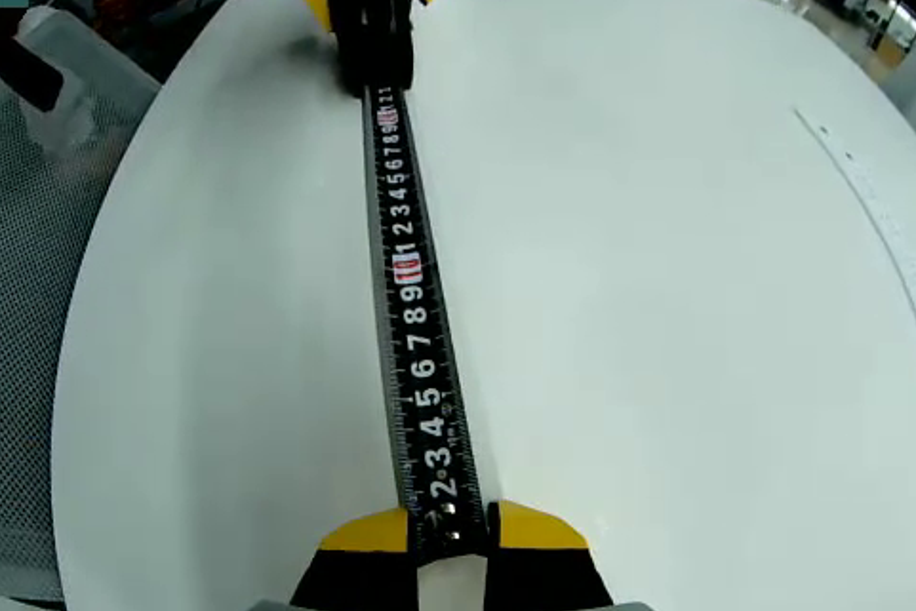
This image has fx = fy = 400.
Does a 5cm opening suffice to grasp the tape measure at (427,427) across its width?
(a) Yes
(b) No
(a)
